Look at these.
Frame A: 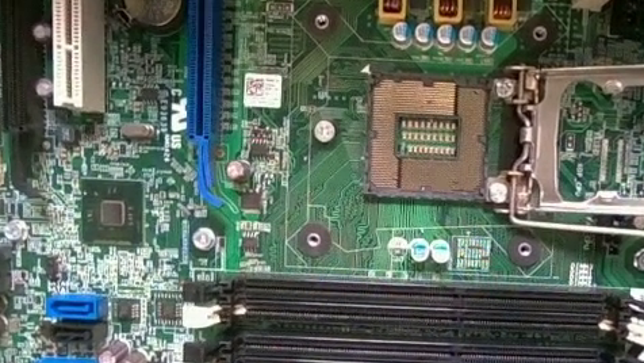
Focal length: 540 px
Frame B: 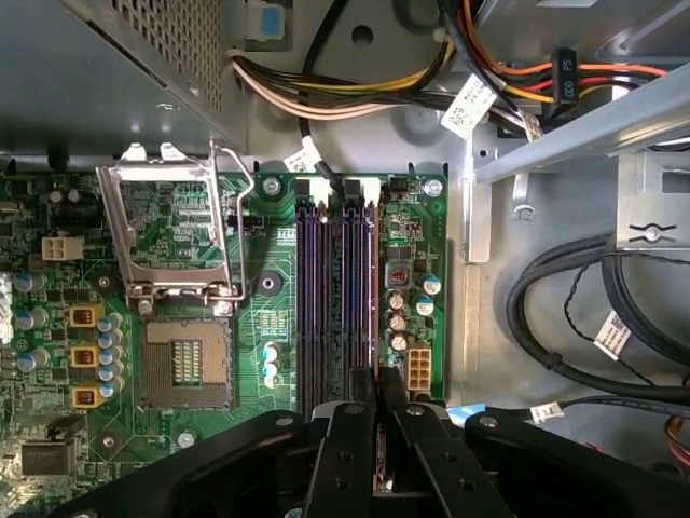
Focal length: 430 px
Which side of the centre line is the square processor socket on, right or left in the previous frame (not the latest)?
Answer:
right
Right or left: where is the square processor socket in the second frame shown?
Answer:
left
